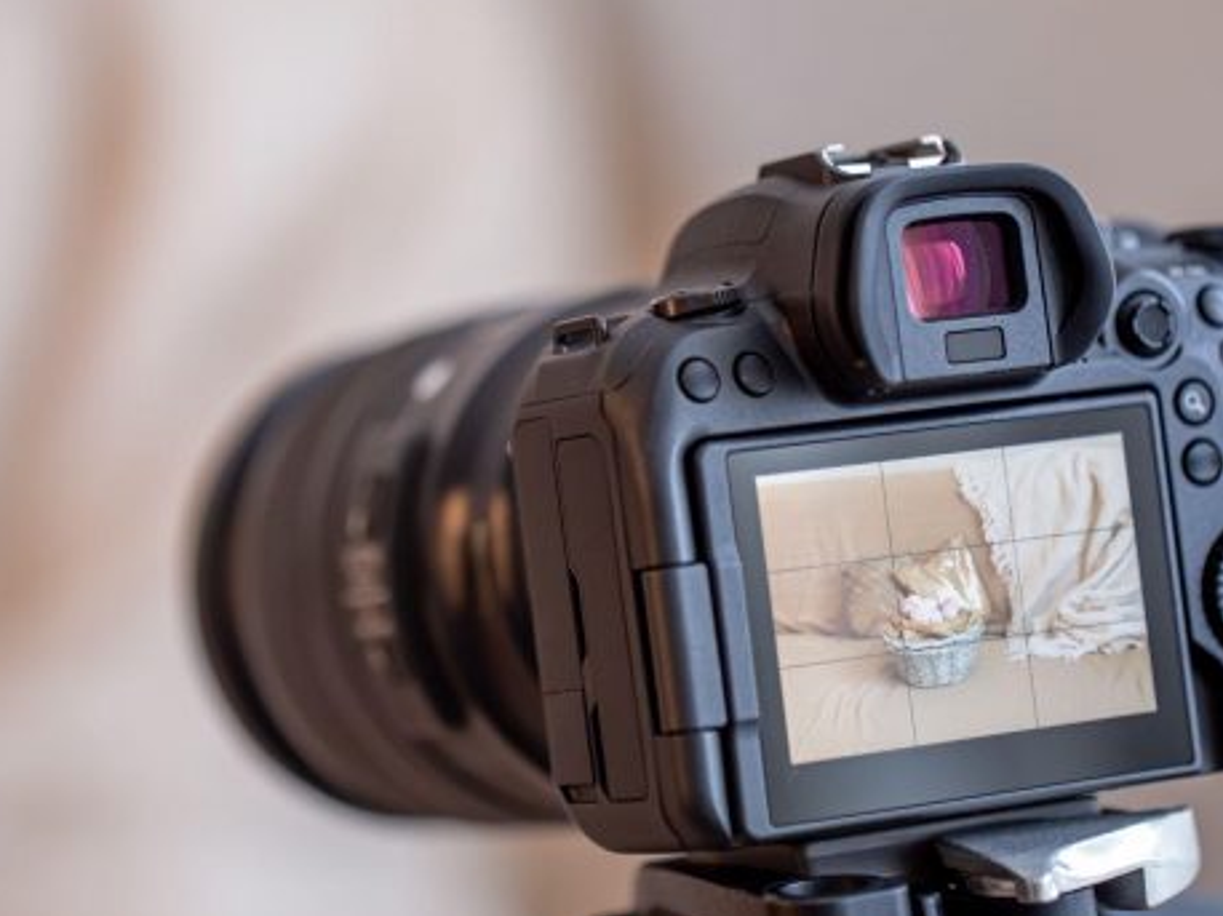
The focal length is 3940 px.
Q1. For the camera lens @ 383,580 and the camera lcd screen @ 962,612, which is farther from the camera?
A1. the camera lens

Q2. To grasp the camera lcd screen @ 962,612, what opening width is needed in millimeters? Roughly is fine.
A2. 63mm

